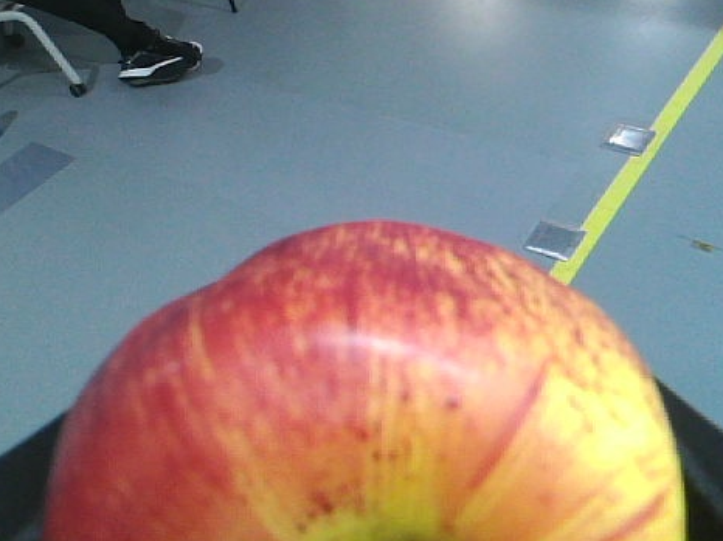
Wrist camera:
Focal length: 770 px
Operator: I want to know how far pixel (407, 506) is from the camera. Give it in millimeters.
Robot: About 78 mm.
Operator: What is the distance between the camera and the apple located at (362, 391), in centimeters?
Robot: About 7.8 cm.
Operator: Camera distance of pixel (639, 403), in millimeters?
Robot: About 86 mm.
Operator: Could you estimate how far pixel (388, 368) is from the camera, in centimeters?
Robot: About 7.9 cm.
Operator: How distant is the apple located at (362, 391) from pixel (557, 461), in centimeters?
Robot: About 2.1 cm.
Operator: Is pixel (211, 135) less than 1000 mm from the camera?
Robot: No.
